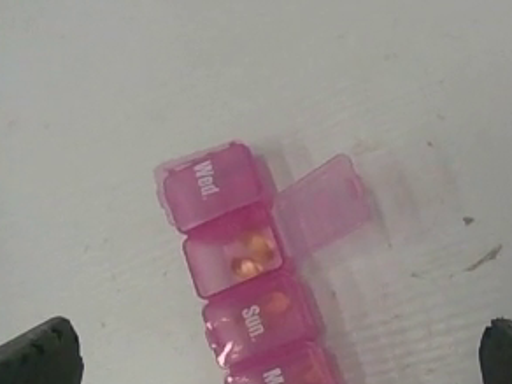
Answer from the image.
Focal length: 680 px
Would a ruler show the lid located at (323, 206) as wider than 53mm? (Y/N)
N
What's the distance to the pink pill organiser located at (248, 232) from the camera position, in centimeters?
26.6cm
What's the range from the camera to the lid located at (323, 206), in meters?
0.261m
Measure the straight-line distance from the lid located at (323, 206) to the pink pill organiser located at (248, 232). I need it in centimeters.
3.1cm
